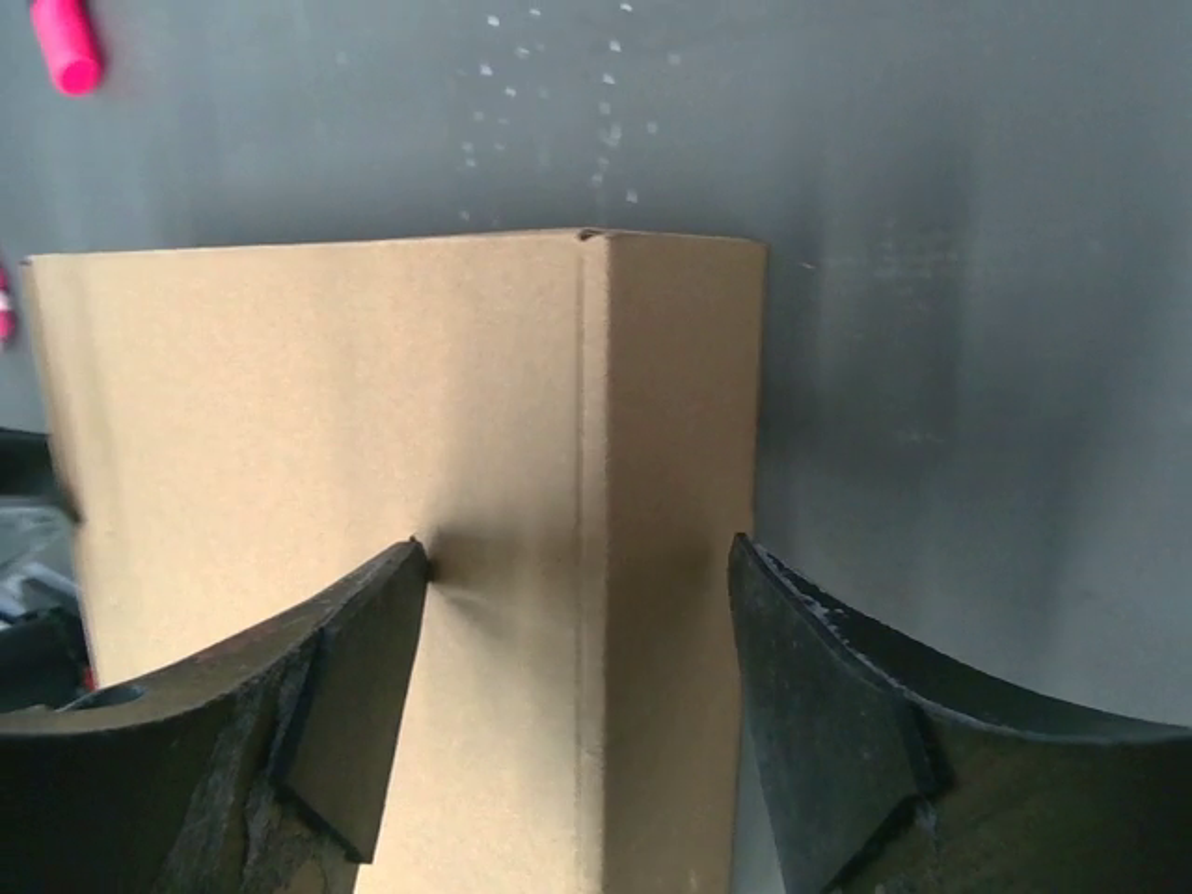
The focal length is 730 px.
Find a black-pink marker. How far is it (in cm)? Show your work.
Location: (64, 32)
Opposite edges: (43, 52), (94, 35)
Span in the image = sqrt((94 - 43)^2 + (52 - 35)^2) = 54 px
True span: about 2.4 cm
Distance = focal length * true span / span in the image = 730 * 2.4 / 54 = 32.4 cm
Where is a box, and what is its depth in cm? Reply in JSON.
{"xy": [531, 401], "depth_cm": 12.4}
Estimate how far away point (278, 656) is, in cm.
8.5
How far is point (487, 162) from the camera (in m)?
0.198
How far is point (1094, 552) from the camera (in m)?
0.131
